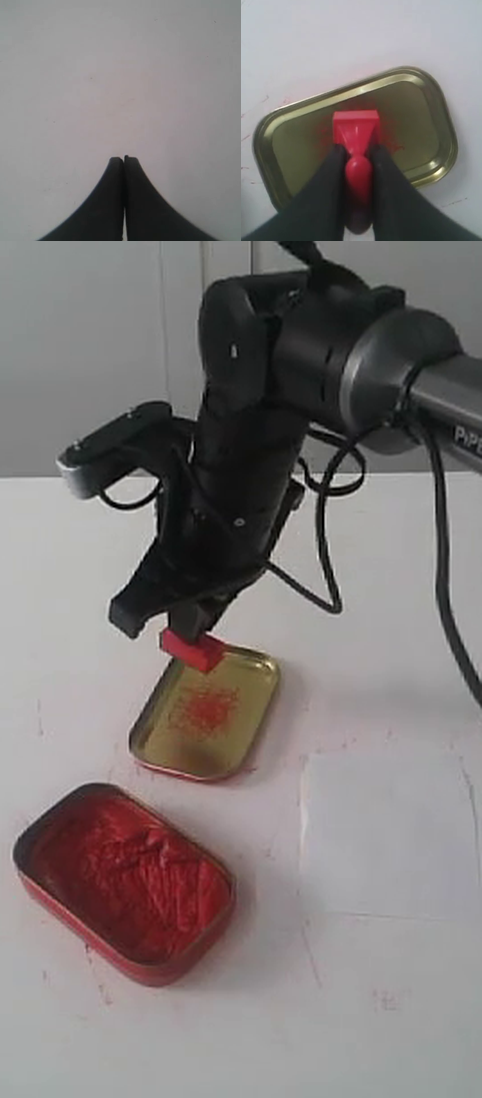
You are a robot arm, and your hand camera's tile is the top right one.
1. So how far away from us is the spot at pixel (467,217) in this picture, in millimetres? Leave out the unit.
208
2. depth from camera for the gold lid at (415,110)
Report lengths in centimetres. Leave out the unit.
19.6
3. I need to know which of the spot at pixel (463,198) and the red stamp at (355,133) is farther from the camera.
spot at pixel (463,198)
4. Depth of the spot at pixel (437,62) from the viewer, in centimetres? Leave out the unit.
19.2
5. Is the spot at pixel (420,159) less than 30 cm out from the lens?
Yes.
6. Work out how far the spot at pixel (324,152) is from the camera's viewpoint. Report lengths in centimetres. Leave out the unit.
19.9
